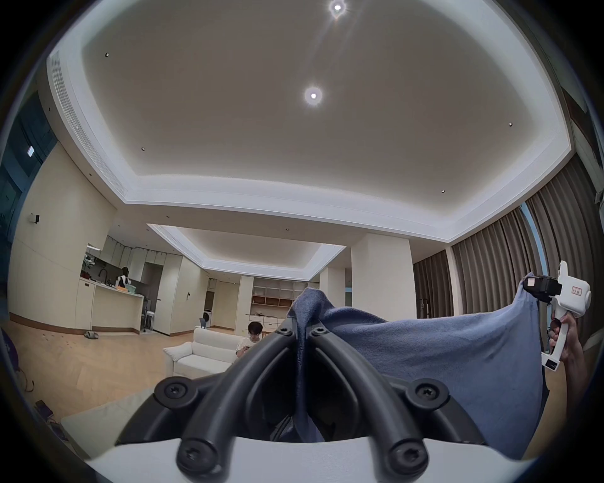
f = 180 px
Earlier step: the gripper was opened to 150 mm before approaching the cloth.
[request] Which is the more distant of the white sofa at 202,352 and pixel 440,288?
[reply] pixel 440,288
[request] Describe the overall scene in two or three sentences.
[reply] This is a wide fisheye view of a spacious, mostly empty room with a pale ceiling, bright spotlights and a kitchen area at the back left. In the foreground, a dark gripper holds one part of a blue cloth, while a hand-held white device holds another part at the right. A white sofa and a couple of people can be seen further back.
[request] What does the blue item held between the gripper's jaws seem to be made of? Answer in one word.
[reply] Fabric
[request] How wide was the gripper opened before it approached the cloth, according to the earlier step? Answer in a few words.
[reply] 150 mm
[request] Straight-line distance, pixel 292,189 to the white sofa at 202,352 (m)? A rough figure will do. Leave out the unit.
[reply] 2.7
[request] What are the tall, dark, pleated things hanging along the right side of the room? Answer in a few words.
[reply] Long window curtains
